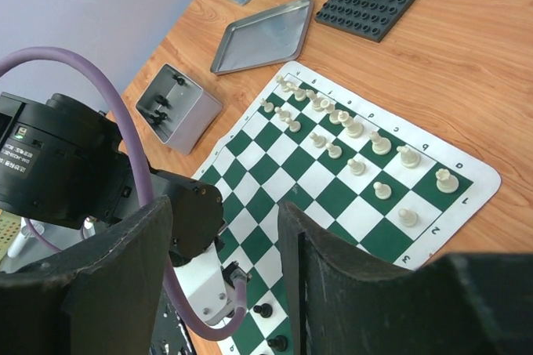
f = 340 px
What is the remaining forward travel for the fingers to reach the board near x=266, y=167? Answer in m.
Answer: 0.214 metres or so.
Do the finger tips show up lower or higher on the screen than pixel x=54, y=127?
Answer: In the photo, the finger tips appear lower than pixel x=54, y=127.
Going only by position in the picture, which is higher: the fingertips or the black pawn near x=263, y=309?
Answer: In the picture, the fingertips appear higher than the black pawn near x=263, y=309.
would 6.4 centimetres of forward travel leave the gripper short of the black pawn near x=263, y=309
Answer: No.
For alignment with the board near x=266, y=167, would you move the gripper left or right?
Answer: I'm going with right.
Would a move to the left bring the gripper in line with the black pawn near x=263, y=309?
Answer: No.
